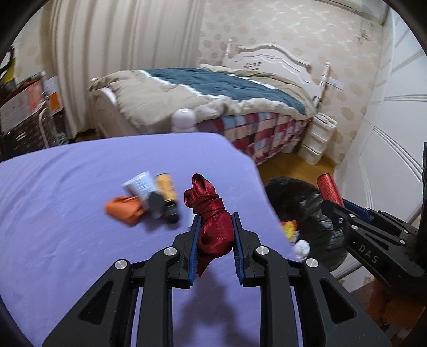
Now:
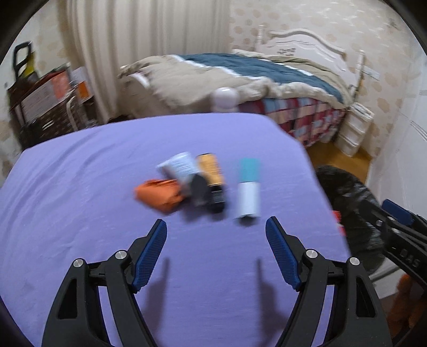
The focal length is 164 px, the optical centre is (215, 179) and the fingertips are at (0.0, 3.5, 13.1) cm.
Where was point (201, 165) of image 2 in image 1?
[158, 184]
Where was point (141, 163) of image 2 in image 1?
[109, 182]
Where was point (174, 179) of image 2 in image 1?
[136, 196]
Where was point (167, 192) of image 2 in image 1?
[131, 207]
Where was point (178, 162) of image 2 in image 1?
[140, 182]
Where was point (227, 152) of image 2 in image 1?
[182, 171]
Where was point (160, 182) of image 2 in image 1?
[125, 199]
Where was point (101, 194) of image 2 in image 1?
[76, 209]
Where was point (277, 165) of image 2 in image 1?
[226, 181]
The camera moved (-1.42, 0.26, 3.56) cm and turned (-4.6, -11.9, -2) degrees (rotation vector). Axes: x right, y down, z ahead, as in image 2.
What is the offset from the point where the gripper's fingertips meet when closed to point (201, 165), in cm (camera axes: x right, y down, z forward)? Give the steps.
In image 1: (158, 184)
Lens distortion: small
Corrected for the turn = (158, 184) rotated by (4.6, 11.9, 2) degrees = (194, 170)
Parallax in x = 194 - 201 = -7 px, too small to triangulate
Depth by eye ≈ 18.3 cm
Right of the camera = (x - centre x) * depth / focal length = (201 - 215) * 18.3 / 164 = -1.6 cm
Down from the camera = (y - centre y) * depth / focal length = (165 - 179) * 18.3 / 164 = -1.6 cm
From the fingertips = (right, down, depth) - fingertips = (-1.6, -1.6, 18.3) - (0.0, 3.5, 13.1) = (-1.6, -5.1, 5.2) cm
Between the fingers? no
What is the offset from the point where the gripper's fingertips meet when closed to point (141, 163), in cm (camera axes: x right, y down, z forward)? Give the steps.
In image 1: (109, 182)
Lens distortion: too large to triangulate
Depth by eye ≈ 21.4 cm
Right of the camera ≈ -10.5 cm
Down from the camera ≈ -2.2 cm
From the fingertips = (right, down, depth) - fingertips = (-10.5, -2.2, 21.4) - (0.0, 3.5, 13.1) = (-10.5, -5.7, 8.3) cm
Between the fingers? no
